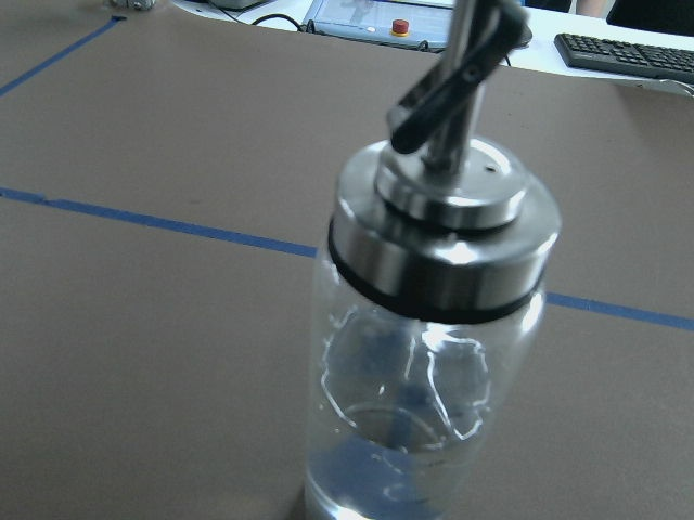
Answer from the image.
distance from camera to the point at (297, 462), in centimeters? Approximately 23.4 centimeters.
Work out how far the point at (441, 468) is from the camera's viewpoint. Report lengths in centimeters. That's 14.6 centimeters.
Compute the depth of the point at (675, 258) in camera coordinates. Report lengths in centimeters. I'd say 37.3 centimeters.
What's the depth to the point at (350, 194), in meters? It's roughly 0.110 meters from the lens.
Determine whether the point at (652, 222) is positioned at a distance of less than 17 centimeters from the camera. no
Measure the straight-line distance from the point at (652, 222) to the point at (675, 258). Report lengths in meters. It's about 0.043 meters.
